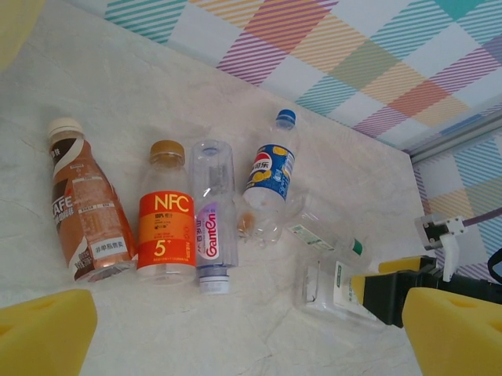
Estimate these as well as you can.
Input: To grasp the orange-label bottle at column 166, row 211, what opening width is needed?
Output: 2.1 inches
